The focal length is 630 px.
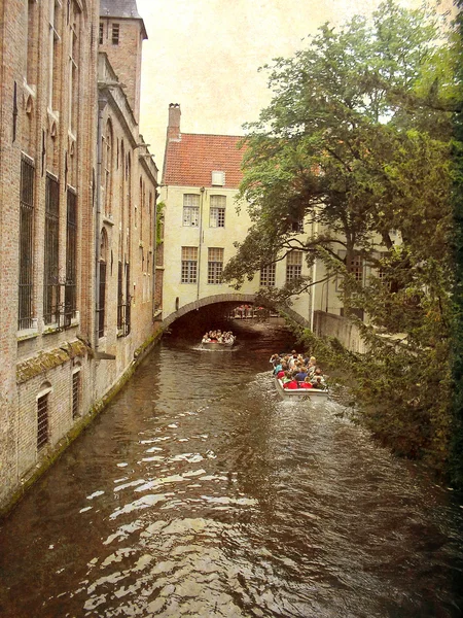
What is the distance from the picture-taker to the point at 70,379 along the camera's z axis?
40.6ft

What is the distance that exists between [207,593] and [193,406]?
10.5 m

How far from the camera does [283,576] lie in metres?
7.61

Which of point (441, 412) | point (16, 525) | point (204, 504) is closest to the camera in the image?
point (441, 412)

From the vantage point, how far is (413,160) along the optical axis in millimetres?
7457

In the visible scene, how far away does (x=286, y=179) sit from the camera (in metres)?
23.1

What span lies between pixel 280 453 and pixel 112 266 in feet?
25.6

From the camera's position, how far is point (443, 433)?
6.55 m

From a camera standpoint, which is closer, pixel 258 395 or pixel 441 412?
pixel 441 412

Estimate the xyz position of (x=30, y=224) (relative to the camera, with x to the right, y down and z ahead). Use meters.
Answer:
(-3.23, -1.36, 10.08)

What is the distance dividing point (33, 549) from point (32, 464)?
2.19m

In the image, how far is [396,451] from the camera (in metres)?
7.81

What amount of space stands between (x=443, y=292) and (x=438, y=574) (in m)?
3.63

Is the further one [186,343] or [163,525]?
[186,343]

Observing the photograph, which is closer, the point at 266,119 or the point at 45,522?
the point at 45,522

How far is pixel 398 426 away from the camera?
754 centimetres

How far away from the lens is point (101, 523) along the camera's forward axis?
894cm

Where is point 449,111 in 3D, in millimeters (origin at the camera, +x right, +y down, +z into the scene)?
(2580, -2336, 7445)

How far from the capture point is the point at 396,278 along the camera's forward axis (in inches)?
320

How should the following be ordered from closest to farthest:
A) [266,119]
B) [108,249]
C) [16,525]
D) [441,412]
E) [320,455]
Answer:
[441,412], [16,525], [320,455], [108,249], [266,119]

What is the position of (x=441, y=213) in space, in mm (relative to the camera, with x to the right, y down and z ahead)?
(2387, -1080, 7125)

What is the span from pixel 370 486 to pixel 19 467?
5860 millimetres

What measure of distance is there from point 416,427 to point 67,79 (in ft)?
31.6
